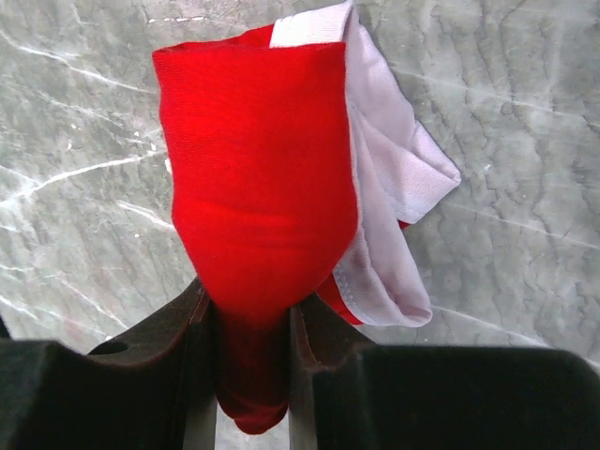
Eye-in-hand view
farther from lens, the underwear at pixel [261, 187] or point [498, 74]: Point [498, 74]
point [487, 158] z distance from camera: 12.7 centimeters
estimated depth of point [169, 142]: 9.7 centimeters
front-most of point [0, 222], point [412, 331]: Point [412, 331]
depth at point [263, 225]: 9.5 centimeters
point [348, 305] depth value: 13.0 centimeters
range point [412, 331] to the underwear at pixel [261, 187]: 9.9 centimeters
